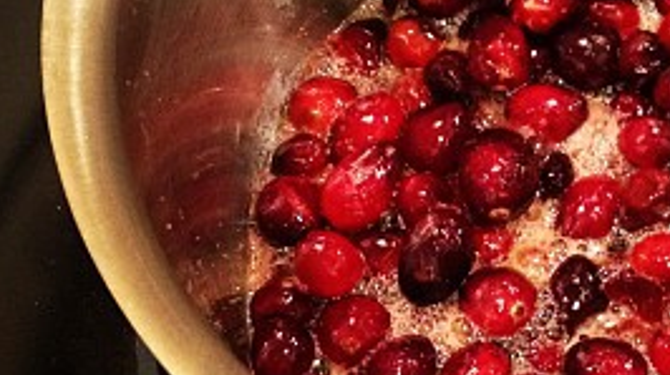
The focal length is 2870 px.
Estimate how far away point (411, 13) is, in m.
0.603
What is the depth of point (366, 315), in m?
0.549
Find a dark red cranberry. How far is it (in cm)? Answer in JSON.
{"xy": [437, 255], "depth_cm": 55.1}
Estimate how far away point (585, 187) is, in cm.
57.0
